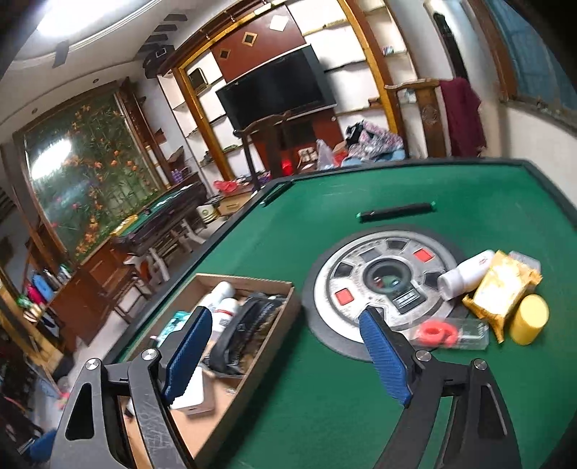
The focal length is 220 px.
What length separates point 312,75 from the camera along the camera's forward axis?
155.9cm

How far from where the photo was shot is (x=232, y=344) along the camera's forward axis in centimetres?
21.3

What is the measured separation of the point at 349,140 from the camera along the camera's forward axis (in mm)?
1720

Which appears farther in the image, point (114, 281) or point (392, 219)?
point (114, 281)

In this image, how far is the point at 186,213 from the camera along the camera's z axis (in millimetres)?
1721

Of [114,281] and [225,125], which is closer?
[114,281]

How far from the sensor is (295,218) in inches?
19.12

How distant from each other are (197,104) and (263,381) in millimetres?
3073

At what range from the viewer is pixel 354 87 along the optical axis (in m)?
1.584

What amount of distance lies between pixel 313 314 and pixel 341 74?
2.181 metres

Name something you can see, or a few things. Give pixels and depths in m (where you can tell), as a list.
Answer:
- white bottle (465,274): 0.177 m
- yellow packet (501,289)
- round grey dial (382,285): 0.253 m
- yellow cylinder (528,319)

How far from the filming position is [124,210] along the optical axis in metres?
2.396

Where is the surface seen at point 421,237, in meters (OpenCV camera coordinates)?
(0.204, -0.017, 0.288)

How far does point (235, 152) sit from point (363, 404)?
2925 millimetres

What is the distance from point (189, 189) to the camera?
5.632ft

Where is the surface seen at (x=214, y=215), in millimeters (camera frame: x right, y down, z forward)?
(-1014, -486, 3024)

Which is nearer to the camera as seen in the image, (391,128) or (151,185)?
(391,128)

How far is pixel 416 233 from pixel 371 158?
1521mm
